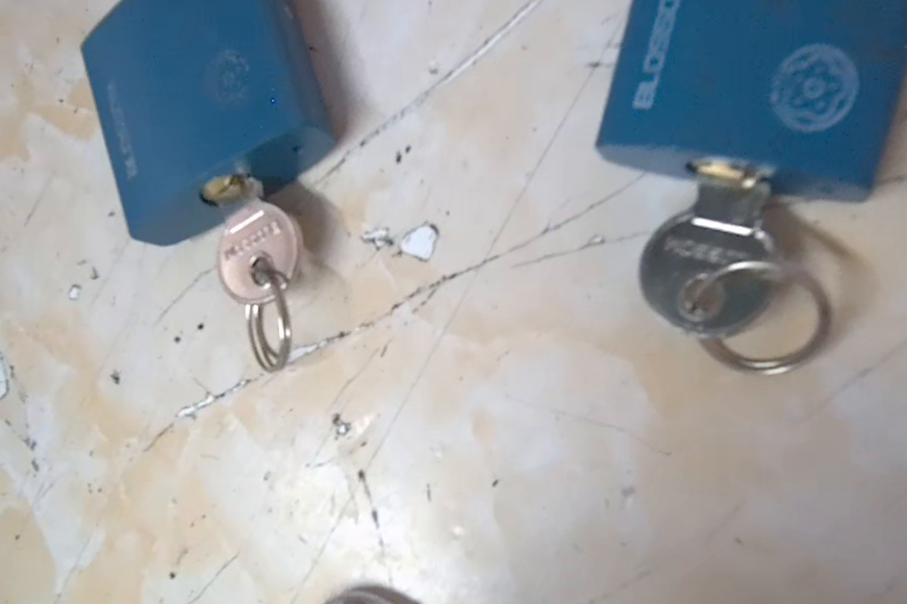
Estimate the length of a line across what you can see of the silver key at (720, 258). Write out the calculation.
Real span ≈ 1.8 cm
Edge pixels: (642, 257), (773, 260)
Span in the image = √((773 − 642)² + (260 − 257)²) = 131 px
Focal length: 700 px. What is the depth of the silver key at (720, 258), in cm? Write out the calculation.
Distance from the camera = focal length × real span / span in the image = 700 × 1.8 / 131 = 9.6 cm
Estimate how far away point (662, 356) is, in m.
0.11
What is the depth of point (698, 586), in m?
0.11
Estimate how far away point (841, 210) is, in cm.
10.0
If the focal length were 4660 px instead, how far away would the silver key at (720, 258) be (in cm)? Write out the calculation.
Distance from the camera = focal length × real span / span in the image = 4660 × 1.8 / 131 = 64.0 cm
